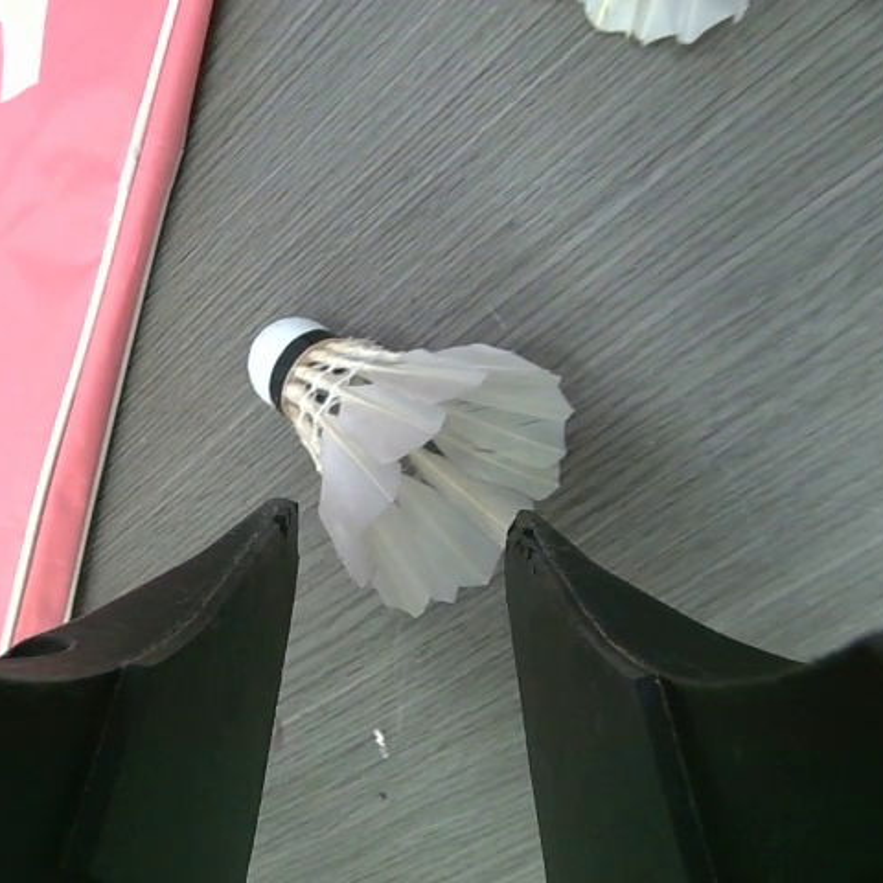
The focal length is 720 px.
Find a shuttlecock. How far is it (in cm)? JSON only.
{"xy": [405, 514], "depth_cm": 16.6}
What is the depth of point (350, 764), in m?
0.212
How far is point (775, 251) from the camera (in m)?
0.164
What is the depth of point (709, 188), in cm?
16.9
